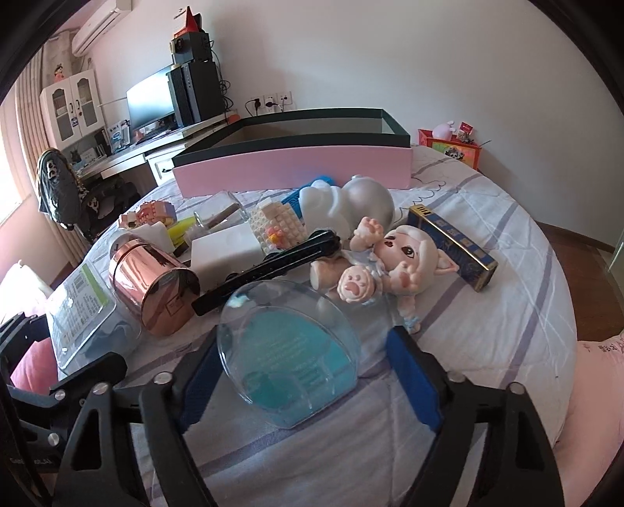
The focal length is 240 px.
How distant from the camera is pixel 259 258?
0.15 meters

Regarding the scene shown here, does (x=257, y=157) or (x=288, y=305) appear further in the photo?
(x=257, y=157)

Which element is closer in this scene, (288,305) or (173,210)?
(288,305)

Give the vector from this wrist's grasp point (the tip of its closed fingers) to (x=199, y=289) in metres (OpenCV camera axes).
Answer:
(-0.069, -0.022, 0.011)

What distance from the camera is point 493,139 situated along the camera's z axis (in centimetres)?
97.4

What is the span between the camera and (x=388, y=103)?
3.447 ft

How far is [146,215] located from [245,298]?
6.08 inches

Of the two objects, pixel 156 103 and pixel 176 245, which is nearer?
pixel 176 245

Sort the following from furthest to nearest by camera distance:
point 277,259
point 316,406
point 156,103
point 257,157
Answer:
1. point 156,103
2. point 257,157
3. point 277,259
4. point 316,406

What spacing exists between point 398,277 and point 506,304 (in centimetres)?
8.8

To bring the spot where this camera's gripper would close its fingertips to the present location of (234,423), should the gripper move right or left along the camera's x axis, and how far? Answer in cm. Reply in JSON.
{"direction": "left", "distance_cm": 3.4}

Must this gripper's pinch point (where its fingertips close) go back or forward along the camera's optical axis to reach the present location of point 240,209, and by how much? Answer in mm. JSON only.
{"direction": "forward", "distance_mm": 71}

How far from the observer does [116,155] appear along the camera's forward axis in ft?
4.07

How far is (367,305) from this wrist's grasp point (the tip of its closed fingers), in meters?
0.04

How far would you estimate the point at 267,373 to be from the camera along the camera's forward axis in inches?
3.18

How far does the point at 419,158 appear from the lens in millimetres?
294

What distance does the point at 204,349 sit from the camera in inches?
3.43

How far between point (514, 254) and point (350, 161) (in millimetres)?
176

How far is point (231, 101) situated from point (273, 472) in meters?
1.65

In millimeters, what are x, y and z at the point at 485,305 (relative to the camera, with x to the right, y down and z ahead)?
(108, 23, 115)

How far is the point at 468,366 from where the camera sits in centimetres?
9.2

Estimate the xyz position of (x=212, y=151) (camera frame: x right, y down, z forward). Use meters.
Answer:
(-0.107, -0.131, 0.234)

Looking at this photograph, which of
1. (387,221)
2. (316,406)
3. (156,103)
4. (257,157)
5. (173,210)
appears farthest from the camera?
(156,103)

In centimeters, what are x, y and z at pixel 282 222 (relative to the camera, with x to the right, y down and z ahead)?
(-1.4, -2.5, 13.3)

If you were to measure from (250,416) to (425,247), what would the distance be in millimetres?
118

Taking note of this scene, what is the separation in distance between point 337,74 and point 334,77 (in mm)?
27

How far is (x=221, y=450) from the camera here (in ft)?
0.25
